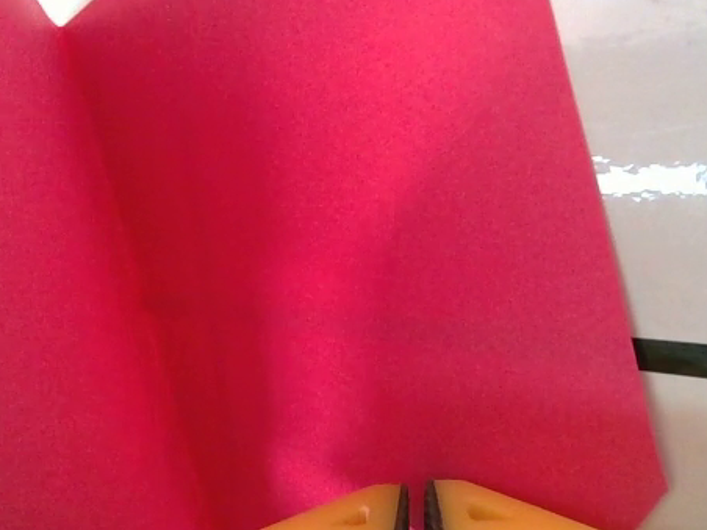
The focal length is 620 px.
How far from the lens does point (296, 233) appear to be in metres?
0.10

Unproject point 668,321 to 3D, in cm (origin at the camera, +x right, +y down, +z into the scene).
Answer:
(3.6, 0.6, 6.8)

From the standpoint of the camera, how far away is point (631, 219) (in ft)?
0.22

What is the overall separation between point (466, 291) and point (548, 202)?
16mm

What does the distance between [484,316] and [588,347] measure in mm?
14

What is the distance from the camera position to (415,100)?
3.22 inches

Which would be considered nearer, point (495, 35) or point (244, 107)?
point (495, 35)

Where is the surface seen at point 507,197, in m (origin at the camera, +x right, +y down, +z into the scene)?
(0.019, -0.008, 0.075)

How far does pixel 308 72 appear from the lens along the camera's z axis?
91 millimetres

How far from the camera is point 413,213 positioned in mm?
84

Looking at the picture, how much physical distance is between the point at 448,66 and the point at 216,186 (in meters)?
0.05

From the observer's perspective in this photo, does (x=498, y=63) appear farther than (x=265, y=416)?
No

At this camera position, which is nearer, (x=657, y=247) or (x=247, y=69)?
(x=657, y=247)

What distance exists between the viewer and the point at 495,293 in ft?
0.26

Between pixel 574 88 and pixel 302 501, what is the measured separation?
0.265 feet

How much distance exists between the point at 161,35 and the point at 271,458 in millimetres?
75

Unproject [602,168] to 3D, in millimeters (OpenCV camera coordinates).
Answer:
(29, -11, 69)

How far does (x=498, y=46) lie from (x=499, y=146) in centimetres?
1.2

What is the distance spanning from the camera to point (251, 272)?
4.14 inches

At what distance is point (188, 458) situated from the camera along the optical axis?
0.12 metres

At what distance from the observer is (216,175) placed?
106mm
